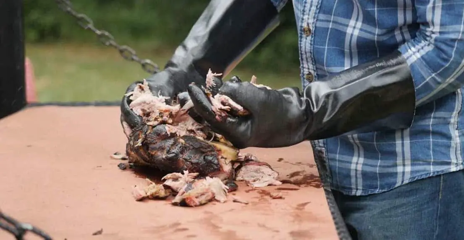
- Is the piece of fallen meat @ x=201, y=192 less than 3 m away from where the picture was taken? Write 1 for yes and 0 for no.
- 1
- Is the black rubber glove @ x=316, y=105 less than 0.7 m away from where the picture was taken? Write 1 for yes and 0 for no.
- 0
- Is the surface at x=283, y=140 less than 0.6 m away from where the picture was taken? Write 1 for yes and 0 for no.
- 0
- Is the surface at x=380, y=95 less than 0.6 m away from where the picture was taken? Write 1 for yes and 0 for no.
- 0
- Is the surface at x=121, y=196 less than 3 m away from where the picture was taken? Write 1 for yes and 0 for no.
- 1
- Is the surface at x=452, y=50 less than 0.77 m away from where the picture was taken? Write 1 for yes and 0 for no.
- 0
